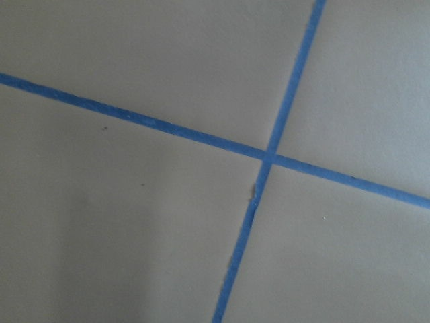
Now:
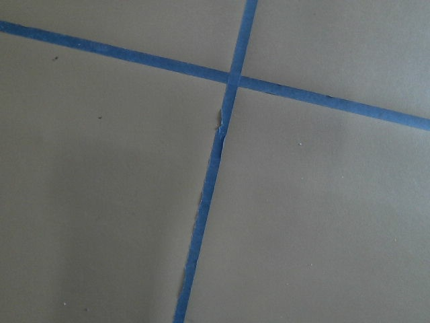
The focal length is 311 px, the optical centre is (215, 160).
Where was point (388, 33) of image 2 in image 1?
[411, 124]
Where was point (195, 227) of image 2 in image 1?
[224, 287]
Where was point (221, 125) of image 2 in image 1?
[254, 197]
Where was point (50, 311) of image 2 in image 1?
out of view
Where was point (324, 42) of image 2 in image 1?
[353, 128]
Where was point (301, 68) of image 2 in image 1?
[330, 150]
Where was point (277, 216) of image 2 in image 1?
[298, 280]
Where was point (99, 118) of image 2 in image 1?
[143, 185]
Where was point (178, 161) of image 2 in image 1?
[213, 228]
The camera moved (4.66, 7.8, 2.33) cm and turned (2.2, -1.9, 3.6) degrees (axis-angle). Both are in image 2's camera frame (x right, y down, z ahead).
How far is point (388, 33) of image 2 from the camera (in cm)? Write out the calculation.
In image 1: (411, 124)
Lens distortion: small
With the camera's turn undone = (411, 124) rotated by (-2.2, 1.9, -3.6) degrees = (422, 123)
Shift in y = 123 - 33 = 90 px
Pixels from centre = 123 - 160 = -37 px
Depth = (focal length * move down - pixels from centre * move ahead) / shift = (311 * 7.8 - (-37) * 2.33) / 90 = (2425.8 - (-86.21)) / 90 = 2512.01 / 90 = 27.9 cm
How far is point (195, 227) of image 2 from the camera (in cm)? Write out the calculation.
In image 1: (224, 287)
Lens distortion: small
With the camera's turn undone = (224, 287) rotated by (-2.2, 1.9, -3.6) degrees = (243, 300)
Shift in y = 300 - 227 = 73 px
Pixels from centre = 300 - 160 = 140 px
Depth = (focal length * move down - pixels from centre * move ahead) / shift = (311 * 7.8 - 140 * 2.33) / 73 = (2425.8 - 326.2) / 73 = 2099.6 / 73 = 28.8 cm
